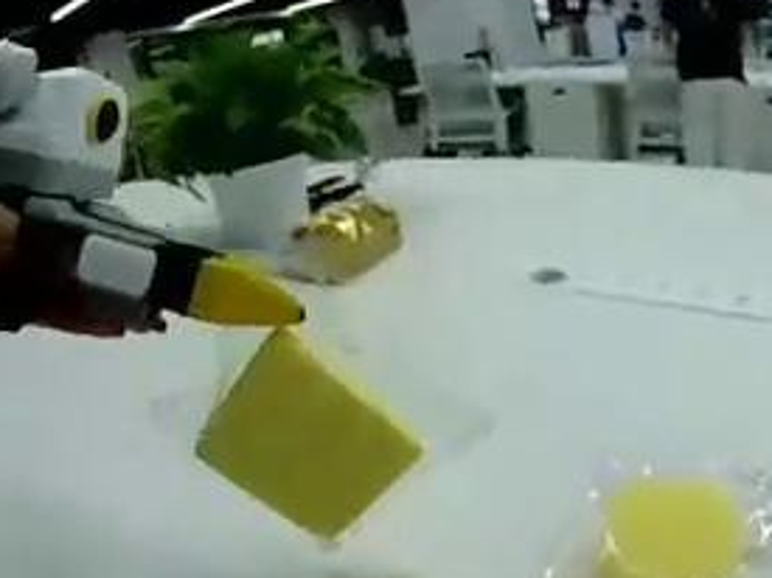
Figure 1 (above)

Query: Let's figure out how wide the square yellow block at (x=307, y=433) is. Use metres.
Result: 0.084m
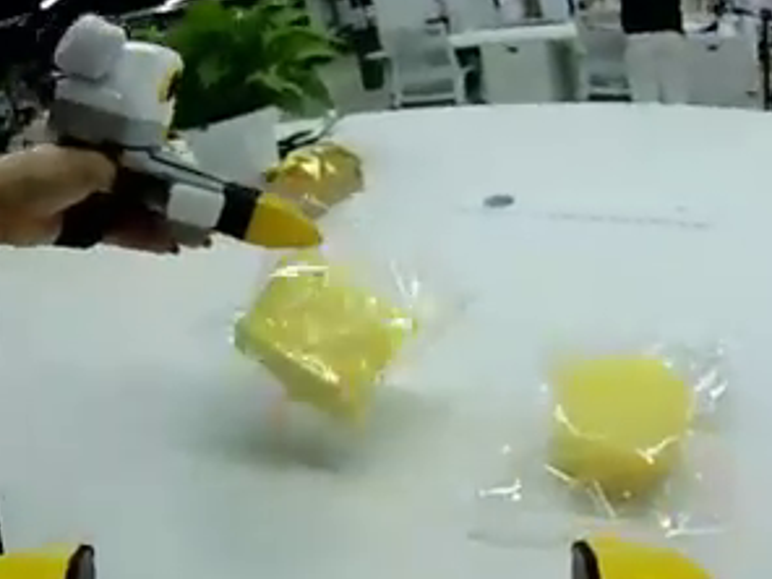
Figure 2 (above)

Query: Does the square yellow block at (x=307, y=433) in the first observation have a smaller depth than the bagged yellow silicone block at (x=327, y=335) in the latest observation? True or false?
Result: true
